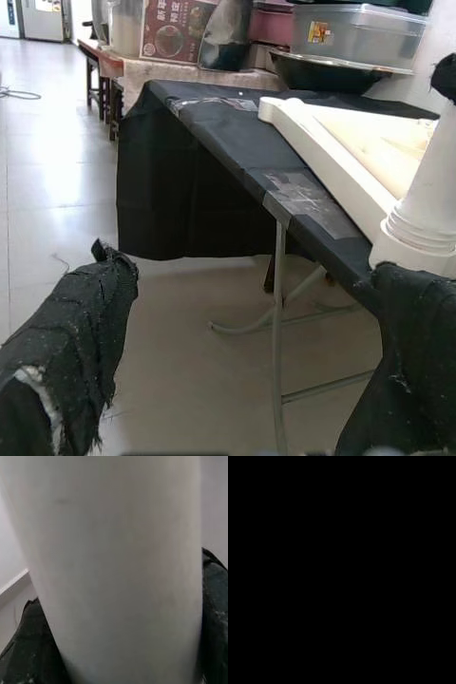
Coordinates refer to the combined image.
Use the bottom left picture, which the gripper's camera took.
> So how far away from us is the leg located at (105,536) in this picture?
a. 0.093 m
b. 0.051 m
b. 0.051 m
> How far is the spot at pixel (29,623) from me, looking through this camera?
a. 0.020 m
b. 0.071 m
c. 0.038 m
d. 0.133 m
b. 0.071 m
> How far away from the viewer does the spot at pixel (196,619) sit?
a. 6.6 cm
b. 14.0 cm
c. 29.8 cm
a. 6.6 cm
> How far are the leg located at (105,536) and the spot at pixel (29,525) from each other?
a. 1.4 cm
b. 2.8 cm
a. 1.4 cm
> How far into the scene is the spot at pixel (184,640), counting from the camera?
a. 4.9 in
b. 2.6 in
b. 2.6 in
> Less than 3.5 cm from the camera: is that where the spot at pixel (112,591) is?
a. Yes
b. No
b. No
